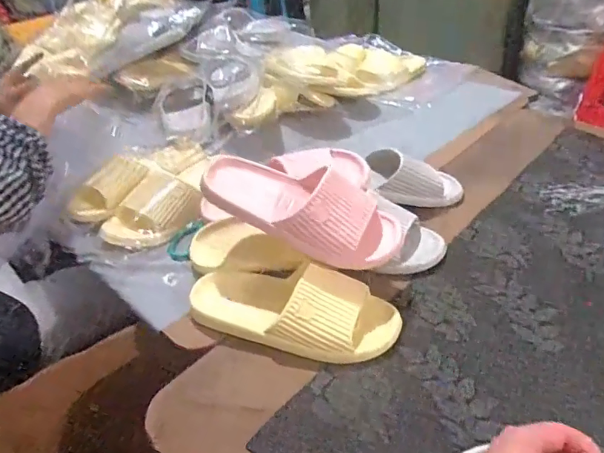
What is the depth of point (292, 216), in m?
0.57
